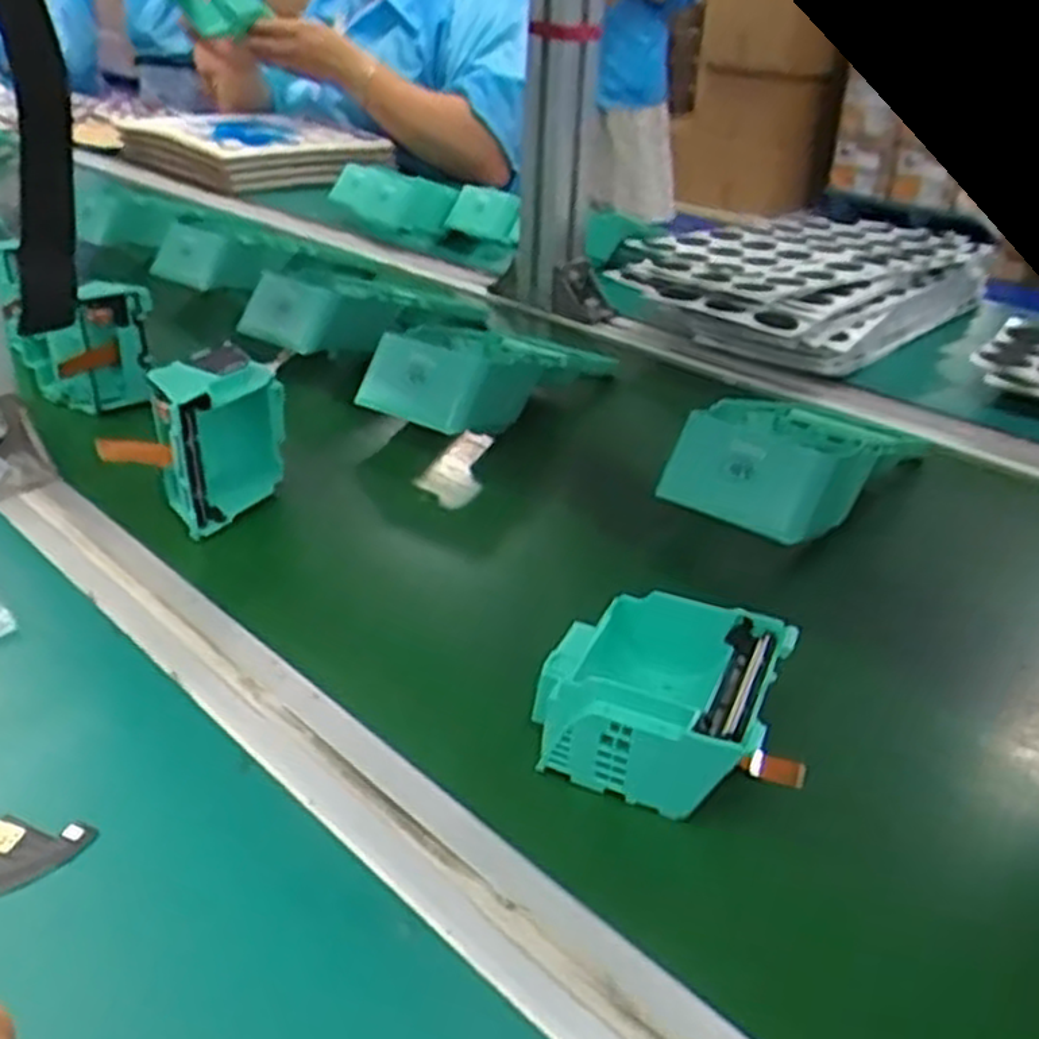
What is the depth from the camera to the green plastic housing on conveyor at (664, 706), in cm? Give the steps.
Edge pixels: (544, 661), (766, 735)
True size parallel to the image plane ~ 8.3 cm
Size in the image = sqrt((766 - 544)**2 + (735 - 661)**2) = 234 px
Focal length ~ 970 px
Depth = focal length * true size / size in the image = 970 * 8.3 / 234 = 34.4 cm
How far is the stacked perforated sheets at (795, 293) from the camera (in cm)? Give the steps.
Edge pixels: (613, 261), (972, 310)
True size parallel to the image plane ~ 29.7 cm
Size in the image = sqrt((972 - 613)**2 + (310 - 261)**2) = 362 px
Depth = focal length * true size / size in the image = 970 * 29.7 / 362 = 79.6 cm
